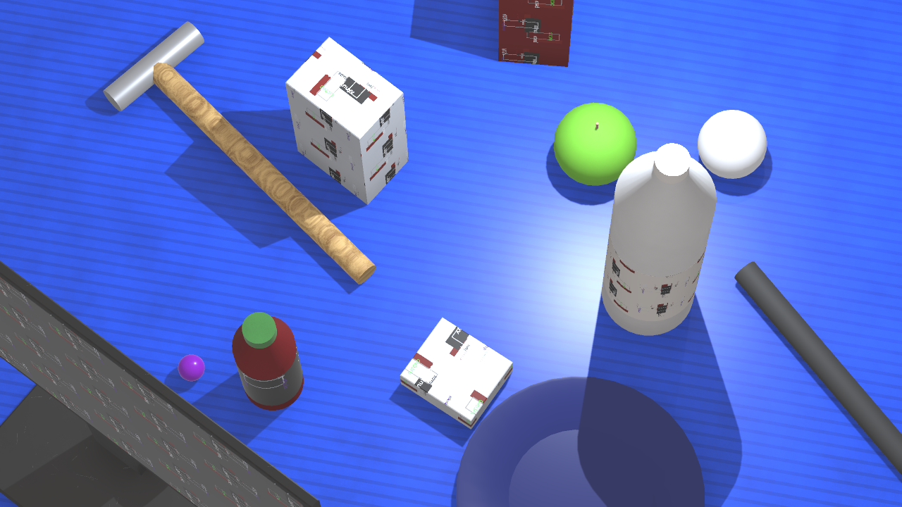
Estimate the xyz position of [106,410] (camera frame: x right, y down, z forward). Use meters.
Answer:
(-0.282, 0.128, 1.841)

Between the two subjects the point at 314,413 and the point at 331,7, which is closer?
the point at 314,413

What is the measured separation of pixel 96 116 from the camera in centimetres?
223.8

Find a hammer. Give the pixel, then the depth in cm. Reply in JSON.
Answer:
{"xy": [232, 144], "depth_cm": 219.7}

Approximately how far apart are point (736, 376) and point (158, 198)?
58.7 centimetres

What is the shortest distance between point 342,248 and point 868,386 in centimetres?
51.4

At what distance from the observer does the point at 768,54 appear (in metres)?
2.25

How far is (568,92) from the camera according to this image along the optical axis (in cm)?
224.0

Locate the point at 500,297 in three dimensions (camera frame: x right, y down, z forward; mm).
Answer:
(48, 42, 2161)

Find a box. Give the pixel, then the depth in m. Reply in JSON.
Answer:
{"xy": [456, 373], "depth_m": 2.105}

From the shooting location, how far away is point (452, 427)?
211.3cm

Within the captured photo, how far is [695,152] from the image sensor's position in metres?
2.21

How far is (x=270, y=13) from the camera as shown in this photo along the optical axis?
7.474ft

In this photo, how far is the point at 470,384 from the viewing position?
210.0cm

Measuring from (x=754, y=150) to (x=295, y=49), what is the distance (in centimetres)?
47.1

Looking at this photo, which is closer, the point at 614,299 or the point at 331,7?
the point at 614,299

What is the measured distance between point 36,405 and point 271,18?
18.18 inches

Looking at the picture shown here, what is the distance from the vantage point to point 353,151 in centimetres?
209.7
